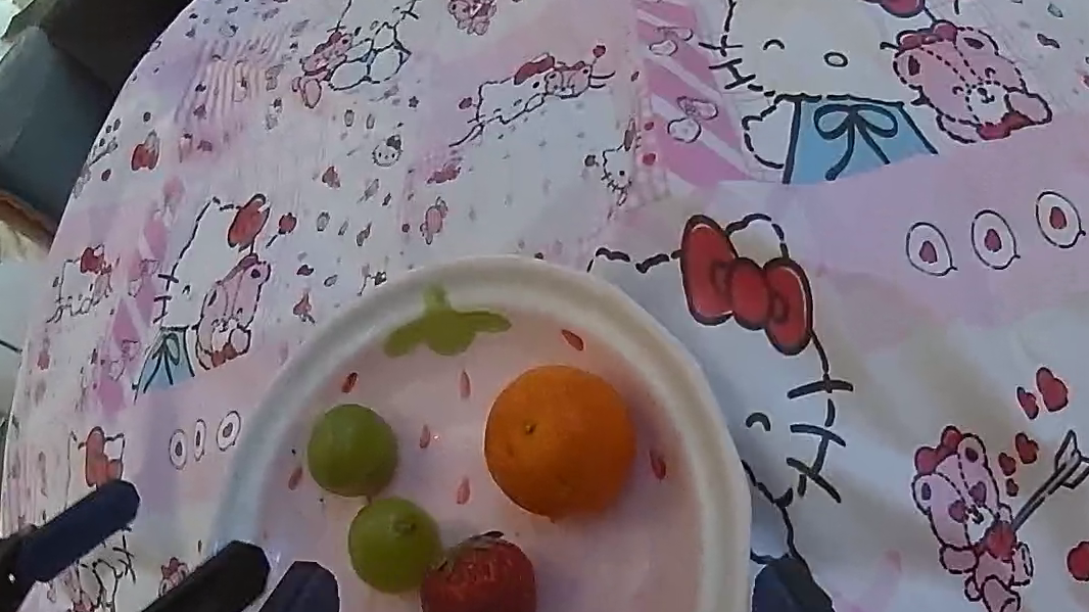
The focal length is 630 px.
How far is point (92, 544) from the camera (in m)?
0.186
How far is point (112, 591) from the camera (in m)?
0.271
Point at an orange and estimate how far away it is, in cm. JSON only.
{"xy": [561, 443], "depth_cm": 16.4}
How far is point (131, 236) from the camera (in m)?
0.340
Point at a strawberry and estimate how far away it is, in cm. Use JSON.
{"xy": [481, 591], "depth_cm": 16.5}
